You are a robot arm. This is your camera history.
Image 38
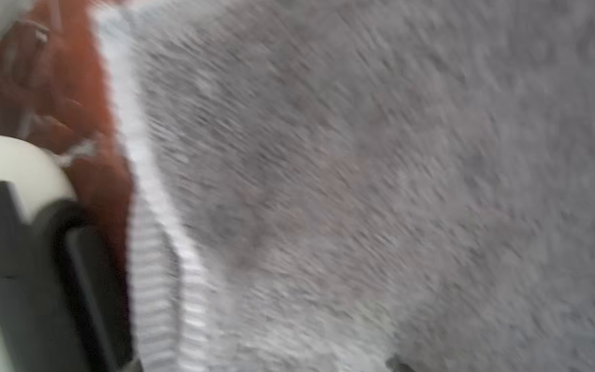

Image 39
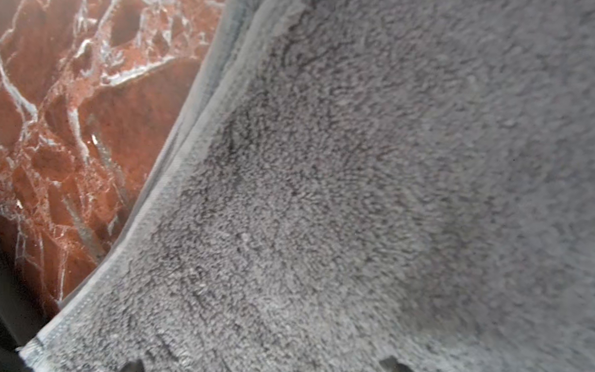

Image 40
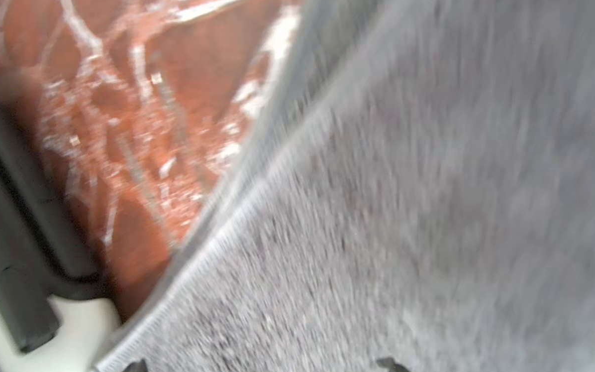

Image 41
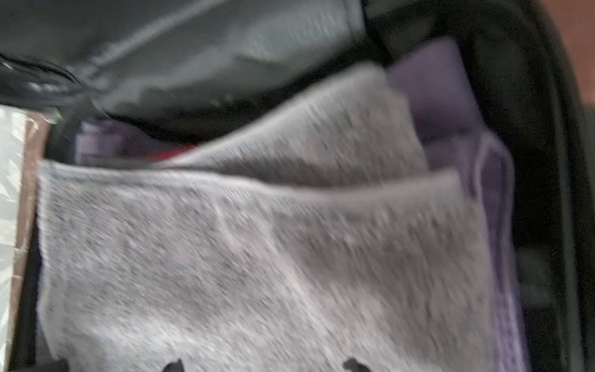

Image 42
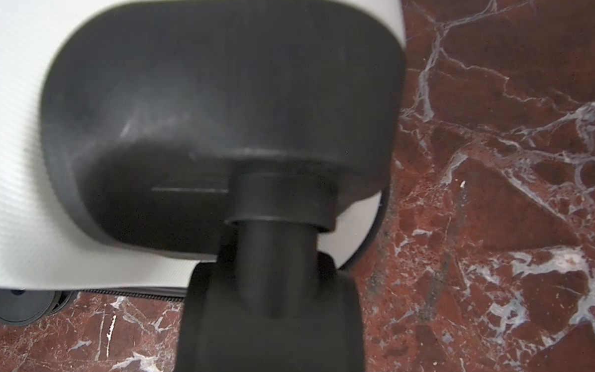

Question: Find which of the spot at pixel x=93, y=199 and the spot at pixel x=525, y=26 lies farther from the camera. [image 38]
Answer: the spot at pixel x=93, y=199

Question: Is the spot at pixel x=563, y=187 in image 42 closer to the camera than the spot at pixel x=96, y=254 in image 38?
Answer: no

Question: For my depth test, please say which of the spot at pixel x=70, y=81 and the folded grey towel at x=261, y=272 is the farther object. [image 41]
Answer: the spot at pixel x=70, y=81

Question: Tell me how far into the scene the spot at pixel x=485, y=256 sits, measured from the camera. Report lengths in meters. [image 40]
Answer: 0.125 metres

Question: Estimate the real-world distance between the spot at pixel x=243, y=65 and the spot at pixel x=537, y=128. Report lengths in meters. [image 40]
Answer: 0.119 metres

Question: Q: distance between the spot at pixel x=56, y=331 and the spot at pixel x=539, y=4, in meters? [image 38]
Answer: 0.205 metres

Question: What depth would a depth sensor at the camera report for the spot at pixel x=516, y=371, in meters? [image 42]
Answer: 0.263 metres

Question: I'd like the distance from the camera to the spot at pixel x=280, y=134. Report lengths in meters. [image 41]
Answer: 0.148 metres

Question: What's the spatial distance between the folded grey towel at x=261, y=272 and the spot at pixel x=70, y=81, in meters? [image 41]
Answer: 0.253 metres

